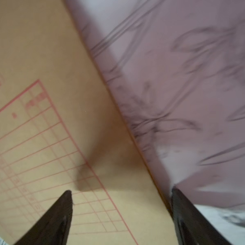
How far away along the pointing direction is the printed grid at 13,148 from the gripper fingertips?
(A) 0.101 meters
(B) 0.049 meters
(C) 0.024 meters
C
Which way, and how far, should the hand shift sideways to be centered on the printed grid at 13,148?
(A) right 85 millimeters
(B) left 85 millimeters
B
